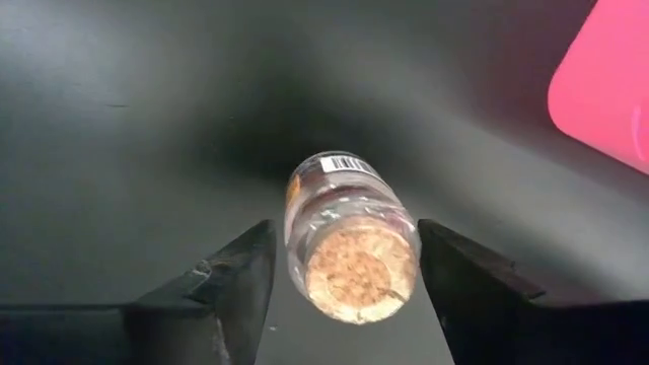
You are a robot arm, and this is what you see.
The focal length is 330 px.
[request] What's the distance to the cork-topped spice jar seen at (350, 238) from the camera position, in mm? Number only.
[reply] 87
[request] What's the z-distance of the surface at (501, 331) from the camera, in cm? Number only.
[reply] 6.5
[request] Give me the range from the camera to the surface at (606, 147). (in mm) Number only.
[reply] 129
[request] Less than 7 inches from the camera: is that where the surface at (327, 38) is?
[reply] yes
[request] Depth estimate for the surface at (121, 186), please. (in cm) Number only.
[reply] 13.7
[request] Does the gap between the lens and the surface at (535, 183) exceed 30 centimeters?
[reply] no
